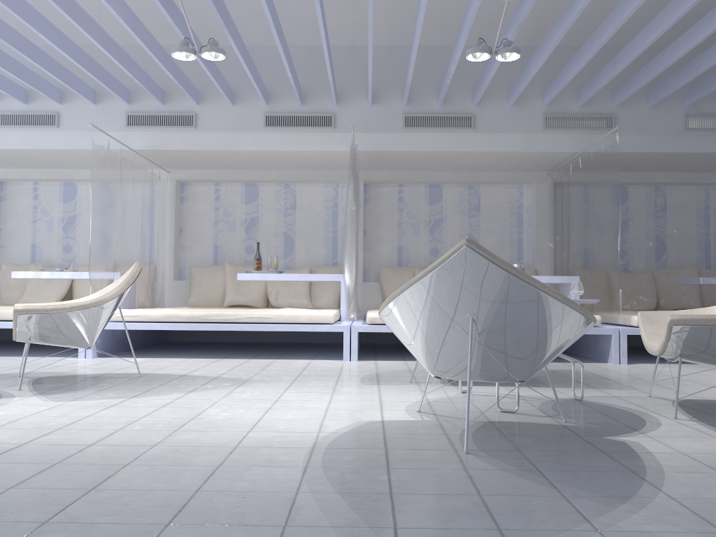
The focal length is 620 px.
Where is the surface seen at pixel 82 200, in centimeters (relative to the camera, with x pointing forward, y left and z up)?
(747, 331, 82)

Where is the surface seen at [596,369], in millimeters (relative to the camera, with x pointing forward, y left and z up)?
(4714, -1815, -768)

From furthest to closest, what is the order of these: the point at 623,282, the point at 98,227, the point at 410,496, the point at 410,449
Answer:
the point at 623,282, the point at 98,227, the point at 410,449, the point at 410,496

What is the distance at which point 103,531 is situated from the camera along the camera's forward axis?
1418 mm

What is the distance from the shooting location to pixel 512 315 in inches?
89.8

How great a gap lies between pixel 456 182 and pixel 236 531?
6.22 metres

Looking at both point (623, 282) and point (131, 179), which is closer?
point (131, 179)

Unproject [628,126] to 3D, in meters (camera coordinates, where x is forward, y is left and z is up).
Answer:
(6.19, -2.70, 1.41)

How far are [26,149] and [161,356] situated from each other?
8.93ft

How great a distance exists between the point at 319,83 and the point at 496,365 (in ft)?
15.0

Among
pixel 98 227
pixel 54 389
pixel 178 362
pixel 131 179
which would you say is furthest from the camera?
pixel 131 179

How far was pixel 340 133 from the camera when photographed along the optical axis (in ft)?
20.5

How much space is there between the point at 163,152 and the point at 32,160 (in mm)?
1634

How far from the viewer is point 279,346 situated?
6572mm

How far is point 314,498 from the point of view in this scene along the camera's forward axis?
5.45ft

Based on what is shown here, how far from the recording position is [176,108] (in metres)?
6.28

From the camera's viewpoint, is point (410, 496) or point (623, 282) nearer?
point (410, 496)

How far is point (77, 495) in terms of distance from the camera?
1.67 metres

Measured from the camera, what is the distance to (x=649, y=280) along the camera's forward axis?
6975 mm

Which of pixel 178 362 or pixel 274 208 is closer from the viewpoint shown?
pixel 178 362

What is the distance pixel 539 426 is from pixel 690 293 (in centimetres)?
520

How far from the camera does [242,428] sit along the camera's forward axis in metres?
2.51

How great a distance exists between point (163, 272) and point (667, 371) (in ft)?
17.1
